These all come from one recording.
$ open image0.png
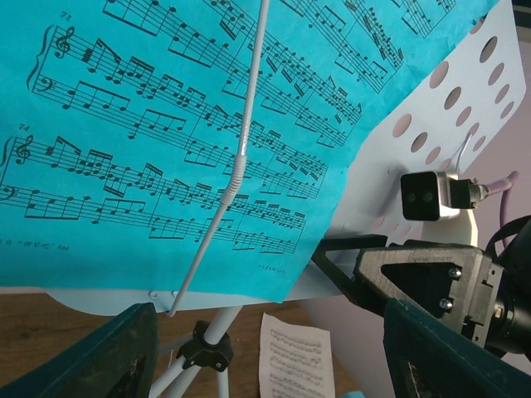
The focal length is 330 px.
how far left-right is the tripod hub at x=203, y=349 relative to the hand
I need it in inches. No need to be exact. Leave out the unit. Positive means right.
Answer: -3
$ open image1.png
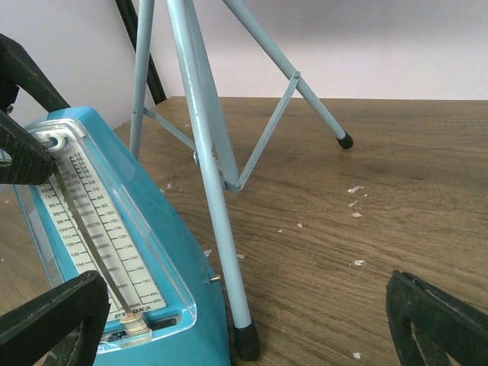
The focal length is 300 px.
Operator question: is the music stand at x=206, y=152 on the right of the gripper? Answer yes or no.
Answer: no
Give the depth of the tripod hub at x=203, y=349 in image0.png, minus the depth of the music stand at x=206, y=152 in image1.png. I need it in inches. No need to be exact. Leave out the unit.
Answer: 5
